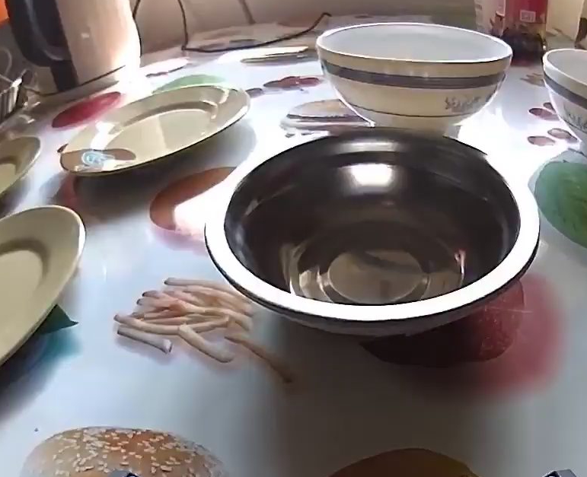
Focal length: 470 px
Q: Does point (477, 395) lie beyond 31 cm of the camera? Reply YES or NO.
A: NO
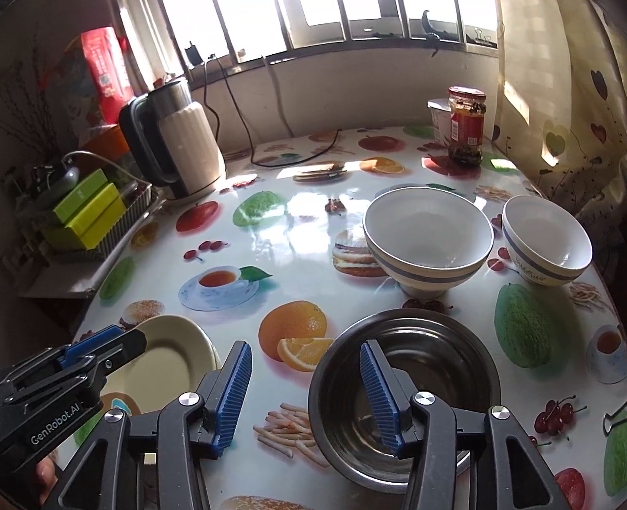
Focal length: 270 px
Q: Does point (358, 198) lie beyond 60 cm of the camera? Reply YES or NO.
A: NO
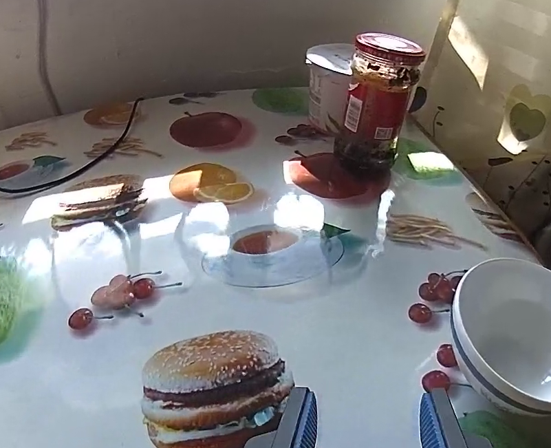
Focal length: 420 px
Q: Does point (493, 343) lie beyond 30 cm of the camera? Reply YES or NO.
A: NO
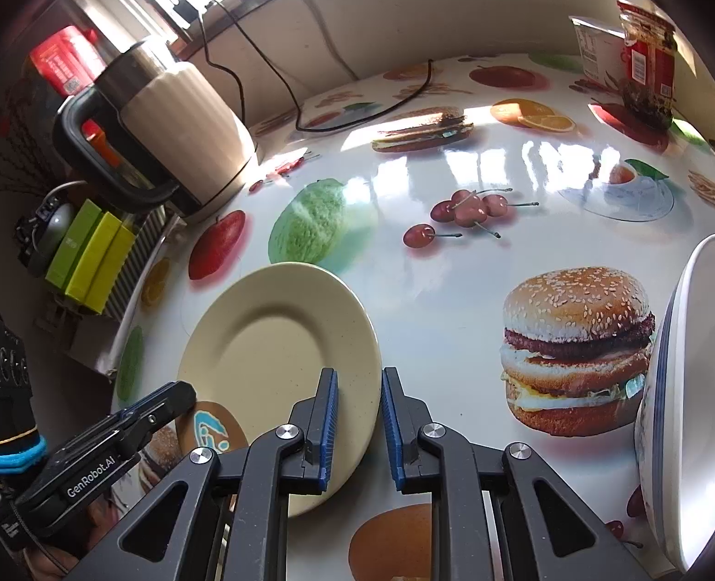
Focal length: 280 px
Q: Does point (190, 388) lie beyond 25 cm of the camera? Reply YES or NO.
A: NO
